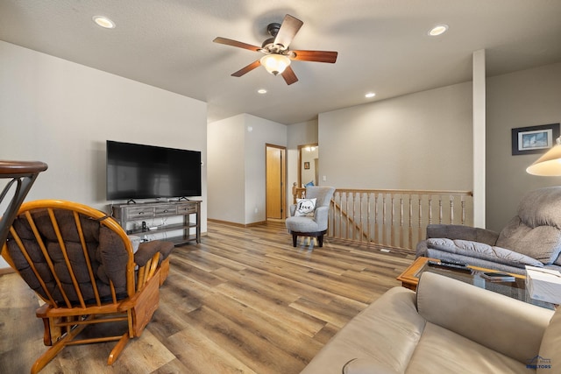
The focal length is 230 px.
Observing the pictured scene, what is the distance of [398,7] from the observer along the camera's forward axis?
2.09m

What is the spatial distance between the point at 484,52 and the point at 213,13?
3175 mm

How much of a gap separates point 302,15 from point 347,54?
929 mm

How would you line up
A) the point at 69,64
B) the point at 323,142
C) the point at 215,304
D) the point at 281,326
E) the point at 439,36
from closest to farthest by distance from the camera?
1. the point at 281,326
2. the point at 215,304
3. the point at 439,36
4. the point at 69,64
5. the point at 323,142

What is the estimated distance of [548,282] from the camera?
3.80ft

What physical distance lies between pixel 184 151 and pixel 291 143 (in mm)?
3255

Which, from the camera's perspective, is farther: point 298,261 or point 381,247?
point 381,247

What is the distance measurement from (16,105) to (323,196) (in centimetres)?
422

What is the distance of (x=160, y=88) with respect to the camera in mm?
3896

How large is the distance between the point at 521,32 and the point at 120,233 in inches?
162

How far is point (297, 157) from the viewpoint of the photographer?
6.46 metres

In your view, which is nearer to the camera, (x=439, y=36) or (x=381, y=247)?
(x=439, y=36)

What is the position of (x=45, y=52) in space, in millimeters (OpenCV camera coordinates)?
(-2881, -1653, 2830)

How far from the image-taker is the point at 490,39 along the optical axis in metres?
2.60

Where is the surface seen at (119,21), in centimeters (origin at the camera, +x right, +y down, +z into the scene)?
(-157, -162, 226)

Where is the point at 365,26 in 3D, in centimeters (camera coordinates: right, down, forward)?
(86, -163, 235)

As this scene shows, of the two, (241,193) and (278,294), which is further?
(241,193)

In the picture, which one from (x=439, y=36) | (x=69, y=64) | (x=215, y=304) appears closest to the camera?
(x=215, y=304)

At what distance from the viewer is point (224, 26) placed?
2.36 m

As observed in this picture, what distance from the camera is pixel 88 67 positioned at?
318cm

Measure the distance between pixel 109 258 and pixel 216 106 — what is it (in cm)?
420

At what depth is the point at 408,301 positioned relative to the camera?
1170 millimetres

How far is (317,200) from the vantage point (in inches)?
161
